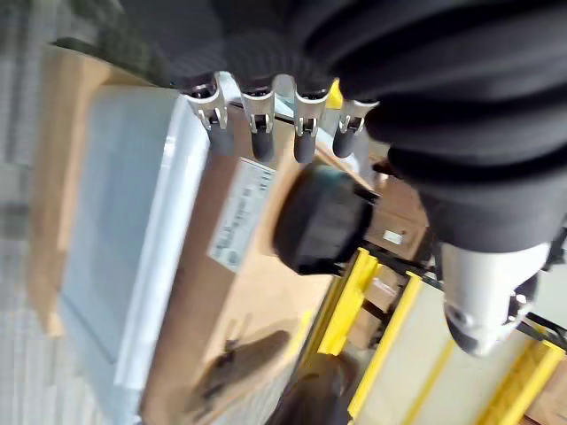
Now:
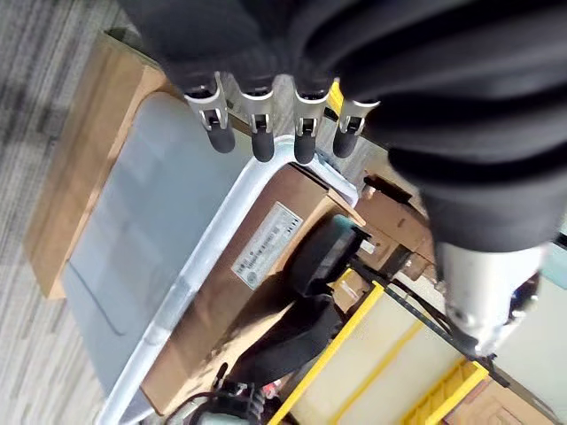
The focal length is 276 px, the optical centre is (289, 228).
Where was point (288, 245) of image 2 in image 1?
[266, 208]
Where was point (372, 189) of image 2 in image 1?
[384, 176]
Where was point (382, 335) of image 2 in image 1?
[432, 329]
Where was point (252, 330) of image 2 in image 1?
[251, 325]
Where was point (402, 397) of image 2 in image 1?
[471, 396]
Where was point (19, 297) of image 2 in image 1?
[28, 343]
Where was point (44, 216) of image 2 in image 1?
[31, 250]
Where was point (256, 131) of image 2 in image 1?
on the gripper
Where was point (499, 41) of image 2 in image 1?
on the gripper
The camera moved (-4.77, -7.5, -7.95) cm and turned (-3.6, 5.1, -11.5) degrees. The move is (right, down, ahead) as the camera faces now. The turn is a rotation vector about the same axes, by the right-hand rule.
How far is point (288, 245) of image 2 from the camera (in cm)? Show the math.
Match in image 1: (266, 208)
Lens distortion: small
Corrected for the turn = (266, 208) rotated by (3.6, -5.1, 11.5) degrees = (247, 183)
Disparity in y = 183 − 245 = -62 px
Pixels from centre = 183 − 228 = -45 px
Depth = (focal length × move down − pixels from centre × move ahead) / disparity = (276 × (-7.5) − (-45) × (-7.95)) / (-62) = (-2070 − 357.75) / (-62) = -2427.75 / (-62) = 39.2 cm
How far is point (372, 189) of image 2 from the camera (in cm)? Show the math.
Match in image 1: (384, 176)
Lens distortion: small
Corrected for the turn = (384, 176) rotated by (3.6, -5.1, 11.5) degrees = (368, 177)
Disparity in y = 177 − 189 = -12 px
Pixels from centre = 177 − 228 = -51 px
Depth = (focal length × move down − pixels from centre × move ahead) / disparity = (276 × (-7.5) − (-51) × (-7.95)) / (-12) = (-2070 − 405.45) / (-12) = -2475.45 / (-12) = 206.3 cm
